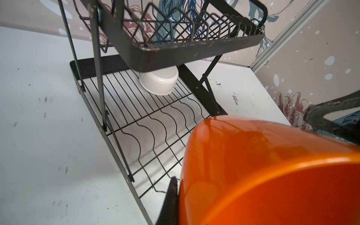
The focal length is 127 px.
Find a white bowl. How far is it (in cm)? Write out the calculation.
Pixel: (159, 81)
Endpoints: (142, 86), (177, 78)
Size in pixels = √((177 - 142)² + (86 - 78)²) = 36 px
Real size ≈ 9.7 cm
Distance from the camera = focal length · real size / size in pixels = 127 · 9.7 / 36 = 34.2 cm
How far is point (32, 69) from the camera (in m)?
0.291
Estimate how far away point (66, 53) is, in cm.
34.9
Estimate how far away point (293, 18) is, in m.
0.609
